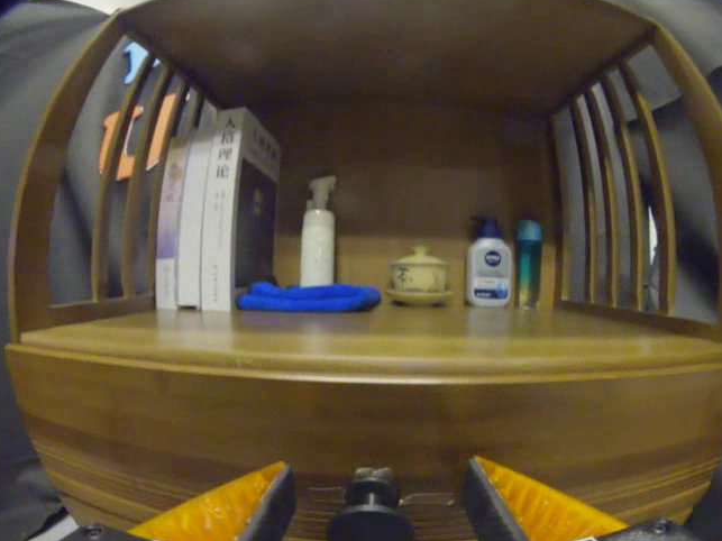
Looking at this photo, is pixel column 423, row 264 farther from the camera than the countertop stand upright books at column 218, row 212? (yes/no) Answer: yes
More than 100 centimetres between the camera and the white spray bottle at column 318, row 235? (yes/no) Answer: no
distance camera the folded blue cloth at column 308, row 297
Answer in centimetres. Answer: 37.6 centimetres
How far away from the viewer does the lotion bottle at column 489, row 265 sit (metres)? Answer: 0.468 metres
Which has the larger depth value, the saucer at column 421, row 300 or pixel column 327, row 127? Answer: pixel column 327, row 127
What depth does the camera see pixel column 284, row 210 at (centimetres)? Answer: 52.9 centimetres
